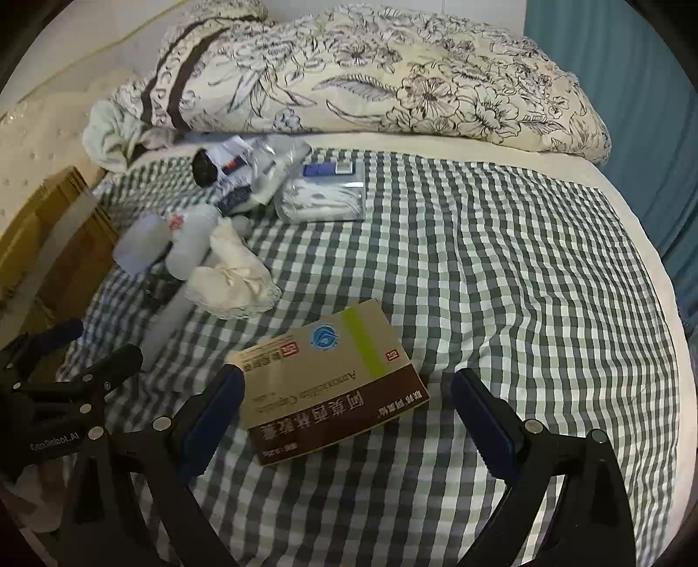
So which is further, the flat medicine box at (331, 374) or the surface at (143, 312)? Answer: surface at (143, 312)
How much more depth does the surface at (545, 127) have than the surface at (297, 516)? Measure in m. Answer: 0.210
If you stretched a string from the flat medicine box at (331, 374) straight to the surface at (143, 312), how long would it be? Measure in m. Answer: 0.210
